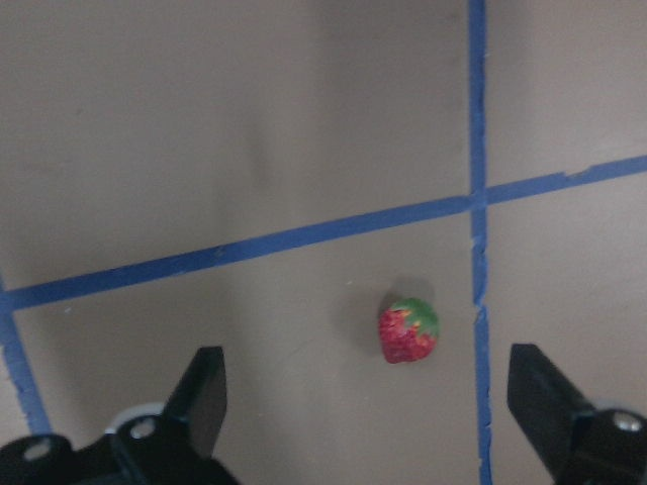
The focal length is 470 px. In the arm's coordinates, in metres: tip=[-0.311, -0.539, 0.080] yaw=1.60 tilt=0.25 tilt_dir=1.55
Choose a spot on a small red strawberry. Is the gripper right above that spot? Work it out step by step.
Small red strawberry: pixel (409, 328)
Where the gripper would land: (314, 279)
Gap right in the image: about 0.043 m
Gap up in the image: about -0.022 m
Image right, in the arm's axes = (cos(yaw), sin(yaw)) = (cos(1.60), sin(1.60)) = (-0.029, 1.000)
Image up, in the arm's axes = (-sin(yaw), cos(yaw)) = (-1.000, -0.029)
Move = gap right * image right + gap up * image up = 0.043 * (-0.029, 1.000) + (-0.022) * (-1.000, -0.029) = (0.021, 0.044) m
New position = tip + move = (-0.311, -0.539) + (0.021, 0.044) = (-0.290, -0.495) m
Distance to move = sqrt(0.021^2 + 0.044^2) = 0.049 m
Lined up (within 0.02 m)? 0.049 >= 0.02, so no
